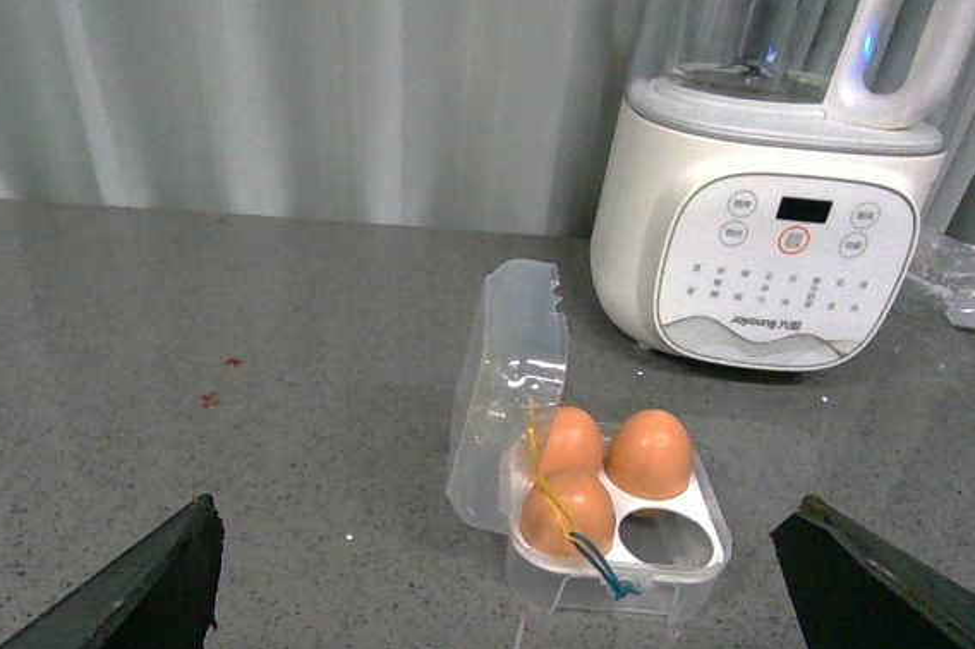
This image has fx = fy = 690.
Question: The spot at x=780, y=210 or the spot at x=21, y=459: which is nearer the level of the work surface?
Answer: the spot at x=21, y=459

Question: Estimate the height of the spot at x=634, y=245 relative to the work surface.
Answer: 91 mm

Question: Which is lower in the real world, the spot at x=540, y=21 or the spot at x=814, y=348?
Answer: the spot at x=814, y=348

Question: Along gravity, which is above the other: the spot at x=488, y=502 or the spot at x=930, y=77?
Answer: the spot at x=930, y=77

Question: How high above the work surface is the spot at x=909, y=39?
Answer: 224 mm

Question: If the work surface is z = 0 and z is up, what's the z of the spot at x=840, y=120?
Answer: 177 mm

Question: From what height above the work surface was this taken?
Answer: 250 mm

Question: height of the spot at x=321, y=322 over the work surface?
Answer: 0 mm

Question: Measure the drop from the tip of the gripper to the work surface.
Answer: 179 mm

